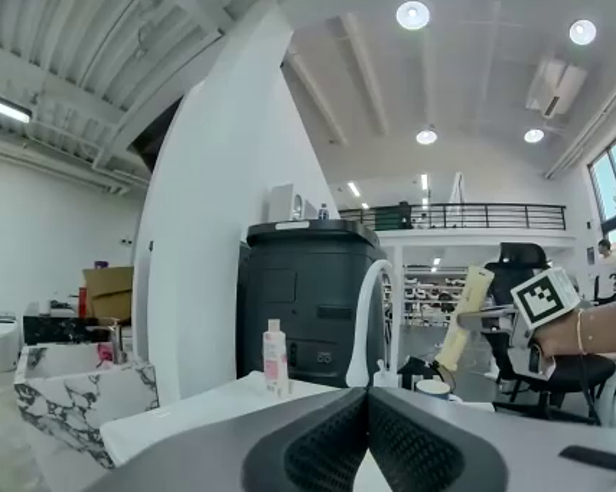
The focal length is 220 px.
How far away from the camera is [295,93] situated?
5090 mm

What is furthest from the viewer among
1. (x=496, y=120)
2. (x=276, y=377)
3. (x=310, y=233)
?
(x=496, y=120)

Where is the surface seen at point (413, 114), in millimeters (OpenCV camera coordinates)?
(2579, -3628, 5057)

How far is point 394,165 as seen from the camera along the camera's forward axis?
574.3cm

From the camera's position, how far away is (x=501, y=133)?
4.15m

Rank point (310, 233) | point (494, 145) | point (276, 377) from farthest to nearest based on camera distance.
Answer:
point (494, 145) → point (310, 233) → point (276, 377)

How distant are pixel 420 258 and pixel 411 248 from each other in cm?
51.0

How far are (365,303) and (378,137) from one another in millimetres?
6848

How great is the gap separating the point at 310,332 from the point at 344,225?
0.39 meters

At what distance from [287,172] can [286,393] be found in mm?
2499

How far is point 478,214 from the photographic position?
14.959ft

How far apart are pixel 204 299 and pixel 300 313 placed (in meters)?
0.33

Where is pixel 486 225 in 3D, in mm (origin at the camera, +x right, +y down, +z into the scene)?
(4420, -687, 4359)

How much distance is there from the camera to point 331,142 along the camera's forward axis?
664.5 centimetres

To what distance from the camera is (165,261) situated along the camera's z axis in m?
0.64

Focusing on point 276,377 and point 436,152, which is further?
point 436,152

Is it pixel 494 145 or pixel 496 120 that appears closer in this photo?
pixel 496 120

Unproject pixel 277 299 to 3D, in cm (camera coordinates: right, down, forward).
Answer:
(-11.5, 19.2, 79.6)

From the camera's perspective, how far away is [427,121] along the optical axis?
5010 millimetres

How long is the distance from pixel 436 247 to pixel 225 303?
5.48 metres

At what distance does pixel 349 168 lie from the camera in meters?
6.35

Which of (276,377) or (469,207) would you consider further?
(469,207)

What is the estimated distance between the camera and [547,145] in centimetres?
357.5
